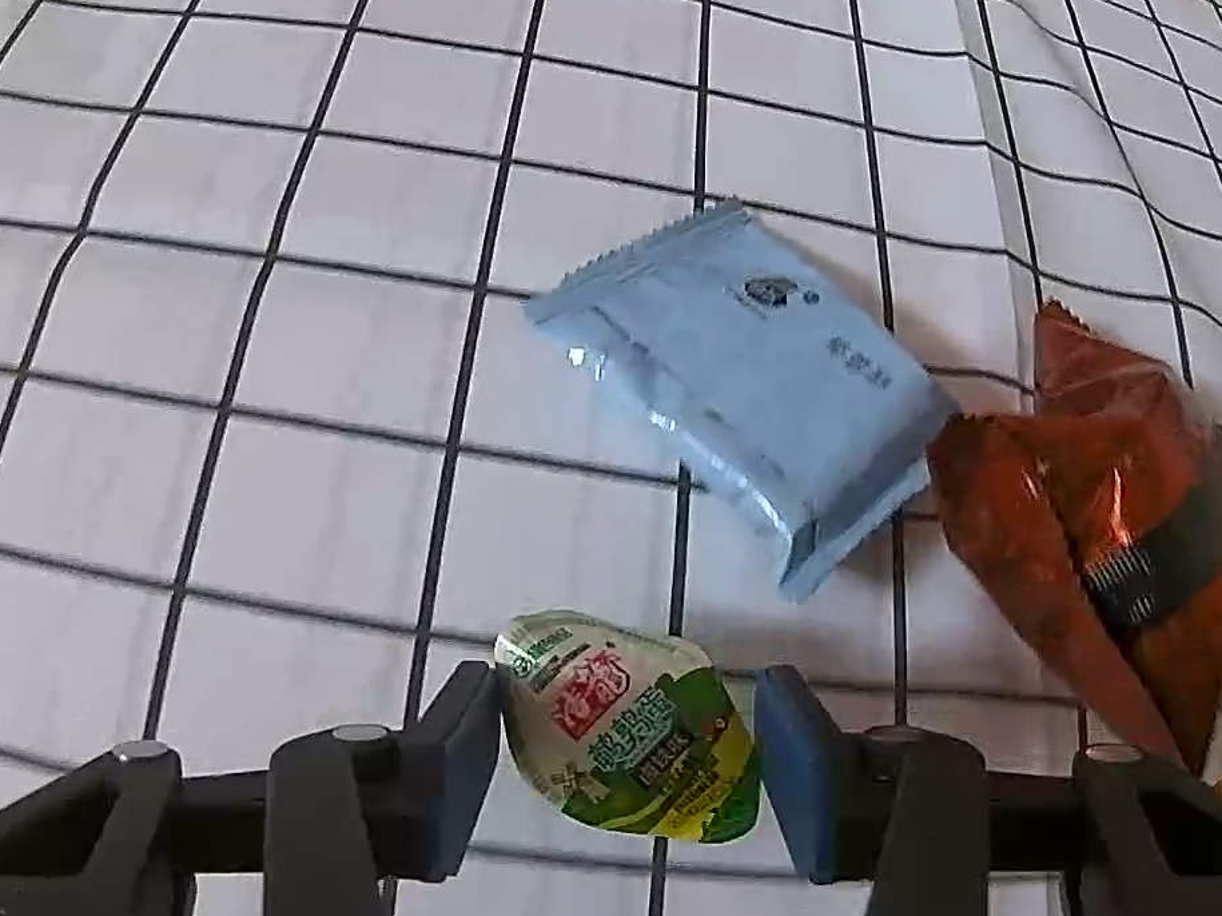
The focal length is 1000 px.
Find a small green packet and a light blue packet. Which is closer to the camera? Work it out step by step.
Small green packet: pixel (625, 729), depth ≈ 13.4 cm
Light blue packet: pixel (781, 393), depth ≈ 19.6 cm
Compare the depths: 13.4 < 19.6
Answer: small green packet
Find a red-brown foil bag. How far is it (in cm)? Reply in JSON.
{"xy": [1107, 518], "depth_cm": 15.5}
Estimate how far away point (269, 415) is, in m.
0.192
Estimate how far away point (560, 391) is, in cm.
20.7
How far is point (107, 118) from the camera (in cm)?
21.4
